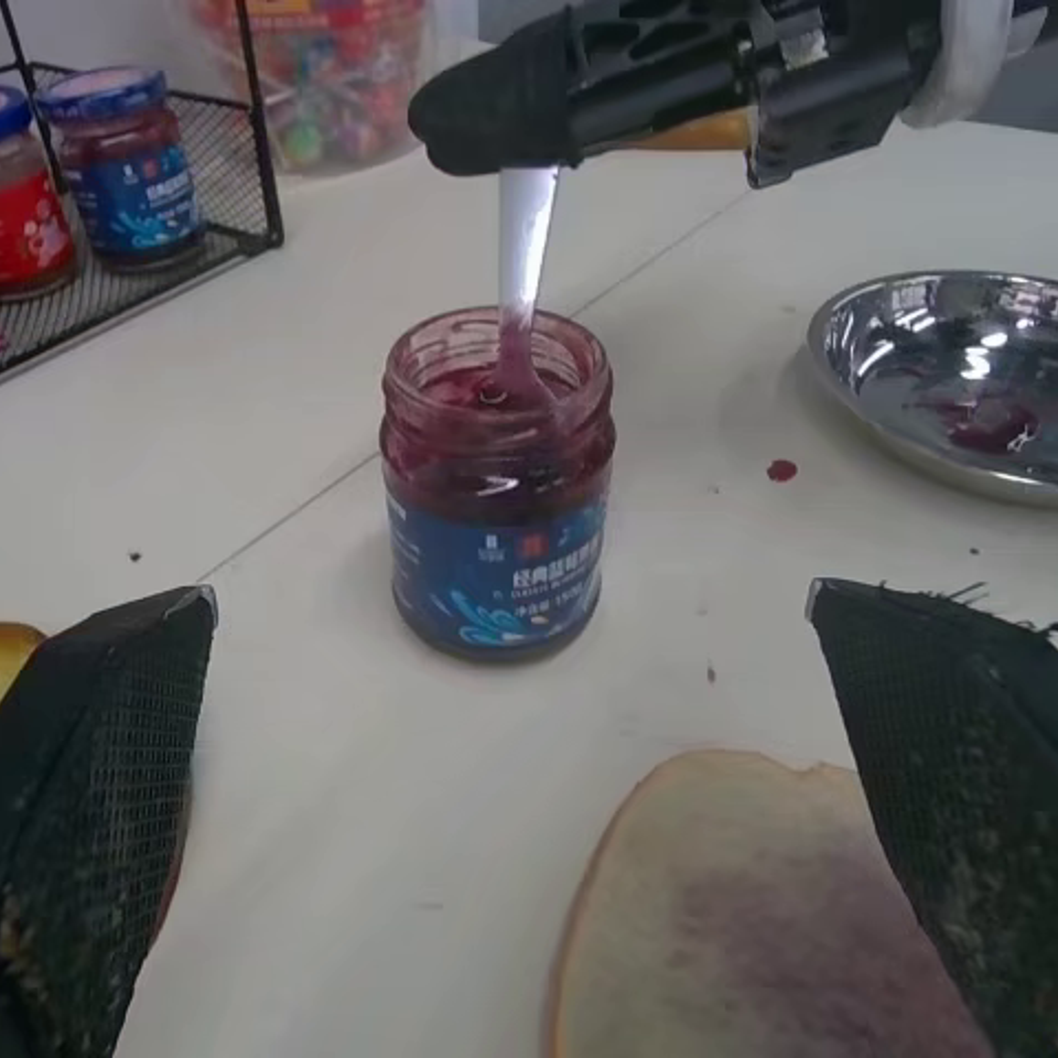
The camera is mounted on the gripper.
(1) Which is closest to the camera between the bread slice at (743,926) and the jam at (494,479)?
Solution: bread slice
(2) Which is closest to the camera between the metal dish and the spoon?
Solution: spoon
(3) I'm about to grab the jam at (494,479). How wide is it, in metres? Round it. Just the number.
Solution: 0.05
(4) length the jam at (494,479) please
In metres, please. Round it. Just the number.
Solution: 0.09
